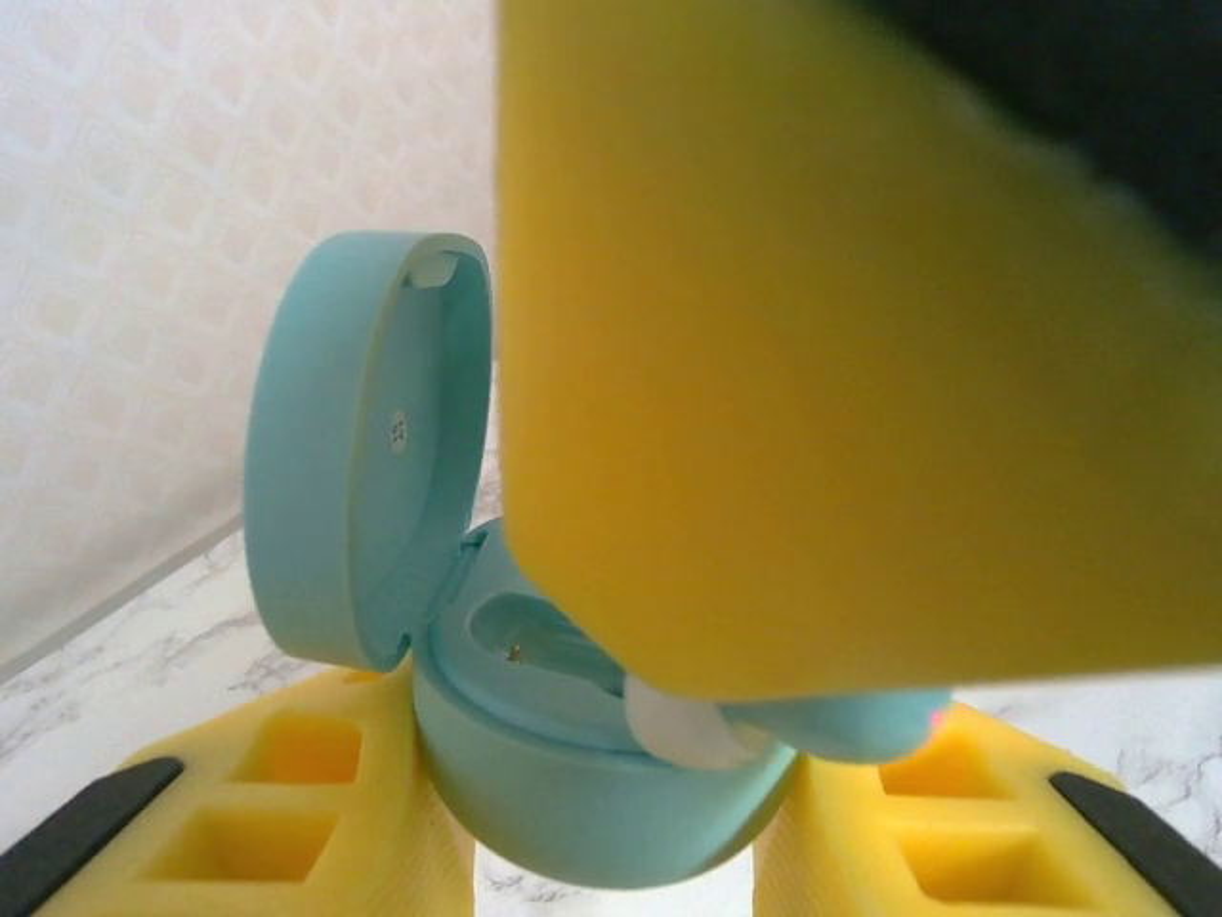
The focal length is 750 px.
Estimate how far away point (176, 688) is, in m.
0.460
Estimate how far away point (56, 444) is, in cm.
48.7
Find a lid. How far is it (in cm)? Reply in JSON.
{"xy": [375, 333], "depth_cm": 5.1}
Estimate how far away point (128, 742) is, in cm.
43.1
